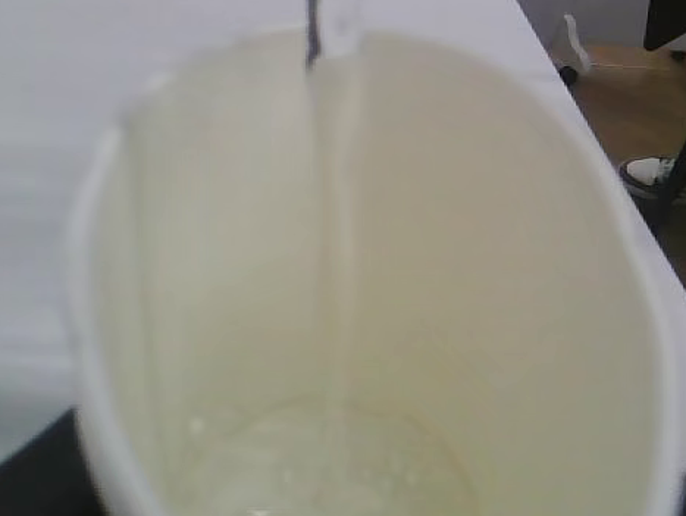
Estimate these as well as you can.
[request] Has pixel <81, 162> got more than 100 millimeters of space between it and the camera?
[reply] Yes.
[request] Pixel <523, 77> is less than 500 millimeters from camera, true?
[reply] Yes.
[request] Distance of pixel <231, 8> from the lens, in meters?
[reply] ~0.380 meters.
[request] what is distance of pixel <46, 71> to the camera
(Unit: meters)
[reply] ~0.311 meters.
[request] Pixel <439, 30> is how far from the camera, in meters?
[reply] ~0.383 meters.
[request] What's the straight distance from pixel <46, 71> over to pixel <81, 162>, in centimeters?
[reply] ~7.4 centimeters.
